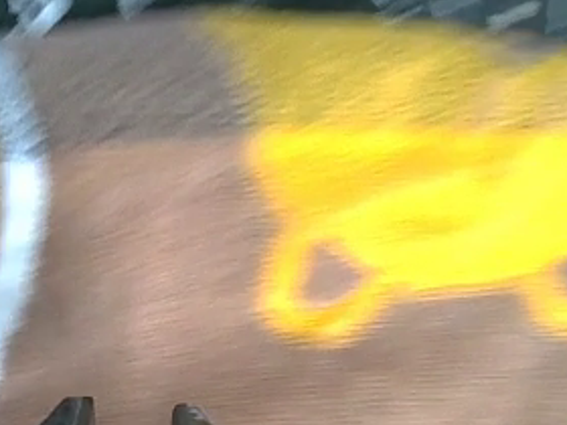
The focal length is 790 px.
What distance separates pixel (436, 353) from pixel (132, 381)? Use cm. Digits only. 8.0
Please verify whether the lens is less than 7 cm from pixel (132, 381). No
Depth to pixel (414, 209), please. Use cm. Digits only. 19.6
